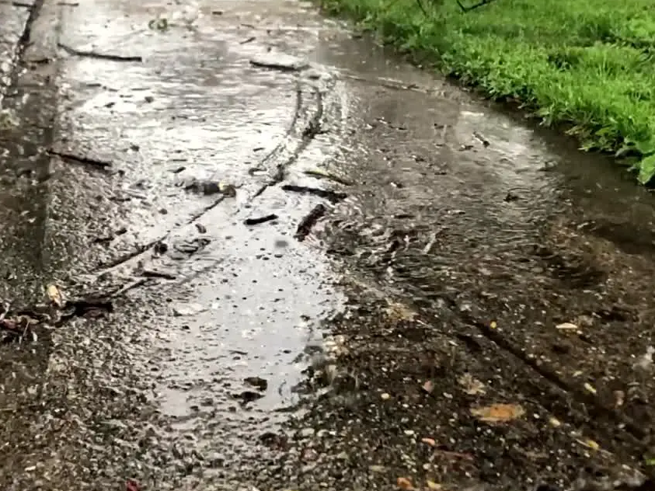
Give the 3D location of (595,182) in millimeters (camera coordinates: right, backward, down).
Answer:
(1019, -3233, -239)

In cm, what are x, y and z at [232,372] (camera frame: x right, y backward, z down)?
(-23, -201, 31)

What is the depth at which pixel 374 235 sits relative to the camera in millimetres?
2751

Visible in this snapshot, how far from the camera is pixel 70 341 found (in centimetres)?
209

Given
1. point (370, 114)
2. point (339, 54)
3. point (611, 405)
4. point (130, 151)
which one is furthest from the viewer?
point (339, 54)

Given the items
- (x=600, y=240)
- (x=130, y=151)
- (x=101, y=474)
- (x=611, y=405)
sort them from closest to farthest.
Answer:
(x=101, y=474) < (x=611, y=405) < (x=600, y=240) < (x=130, y=151)

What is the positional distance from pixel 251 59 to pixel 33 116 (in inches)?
63.5

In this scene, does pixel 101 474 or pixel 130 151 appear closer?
pixel 101 474

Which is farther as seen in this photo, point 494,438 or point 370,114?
point 370,114

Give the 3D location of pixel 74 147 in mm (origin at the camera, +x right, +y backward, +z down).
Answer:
(-1037, -3367, -399)

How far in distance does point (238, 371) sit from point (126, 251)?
73cm

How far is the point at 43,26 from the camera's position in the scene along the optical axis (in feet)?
18.0

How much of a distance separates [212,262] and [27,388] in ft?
2.51

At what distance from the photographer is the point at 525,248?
2690mm

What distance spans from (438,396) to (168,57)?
350cm

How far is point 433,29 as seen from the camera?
212 inches

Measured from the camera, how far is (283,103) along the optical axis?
411cm

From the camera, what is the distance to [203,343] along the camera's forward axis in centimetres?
212

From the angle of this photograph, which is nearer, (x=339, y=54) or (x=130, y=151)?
(x=130, y=151)

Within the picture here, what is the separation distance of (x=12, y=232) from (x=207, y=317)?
82cm

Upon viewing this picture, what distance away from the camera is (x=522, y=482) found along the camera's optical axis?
1.71 meters

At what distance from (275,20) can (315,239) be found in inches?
146

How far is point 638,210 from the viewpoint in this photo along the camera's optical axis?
301 centimetres
